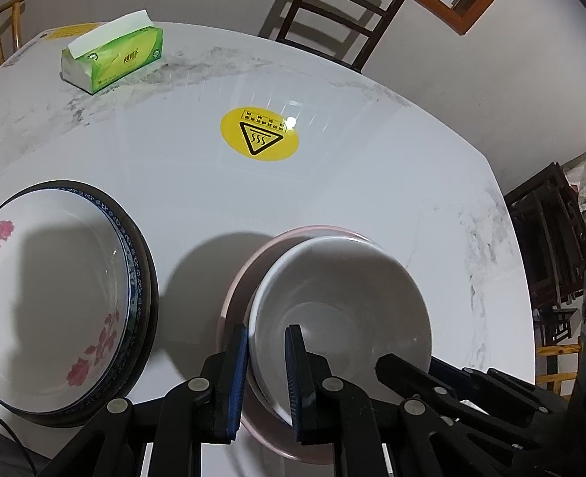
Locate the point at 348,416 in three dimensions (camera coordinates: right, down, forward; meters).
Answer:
(0.016, 0.047, 0.060)

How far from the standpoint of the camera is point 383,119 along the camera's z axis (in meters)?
0.453

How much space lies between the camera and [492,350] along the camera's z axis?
32.8 centimetres

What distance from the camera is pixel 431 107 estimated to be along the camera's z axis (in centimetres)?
116.0

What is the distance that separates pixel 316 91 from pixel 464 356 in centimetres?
46.6

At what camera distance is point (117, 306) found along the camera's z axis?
152 millimetres

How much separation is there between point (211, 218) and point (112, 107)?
8.20 inches

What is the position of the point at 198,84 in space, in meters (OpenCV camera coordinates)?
(-0.125, -0.220, 0.317)

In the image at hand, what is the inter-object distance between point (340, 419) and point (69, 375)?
0.186m

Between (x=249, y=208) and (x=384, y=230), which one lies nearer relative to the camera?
(x=249, y=208)

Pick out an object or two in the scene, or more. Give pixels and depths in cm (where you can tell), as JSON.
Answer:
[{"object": "pink bowl", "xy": [233, 290]}, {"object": "white bowl", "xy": [340, 308], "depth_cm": 18.2}]

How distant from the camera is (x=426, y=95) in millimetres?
1101

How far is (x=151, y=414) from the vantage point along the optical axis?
2.30 inches

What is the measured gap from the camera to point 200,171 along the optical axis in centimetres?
25.6

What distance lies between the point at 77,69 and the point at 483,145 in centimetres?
189.2

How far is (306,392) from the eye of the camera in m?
0.072

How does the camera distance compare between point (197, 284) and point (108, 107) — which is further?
point (108, 107)

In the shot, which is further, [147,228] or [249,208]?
[249,208]
